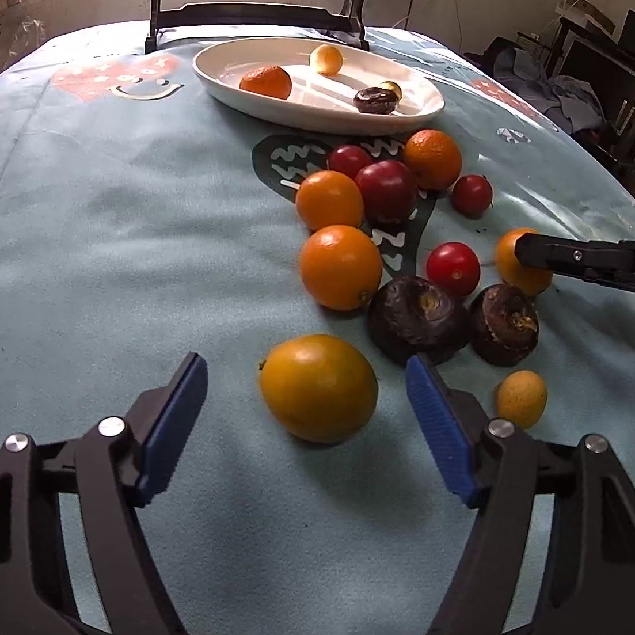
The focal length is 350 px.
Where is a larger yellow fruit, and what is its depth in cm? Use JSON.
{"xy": [320, 387], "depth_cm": 10.6}
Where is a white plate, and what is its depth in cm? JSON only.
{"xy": [335, 114], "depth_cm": 23.4}
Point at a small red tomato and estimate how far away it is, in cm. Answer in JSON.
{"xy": [454, 267], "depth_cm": 16.4}
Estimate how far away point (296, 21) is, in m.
0.504
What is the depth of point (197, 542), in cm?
8.8
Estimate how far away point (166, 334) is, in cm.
14.2
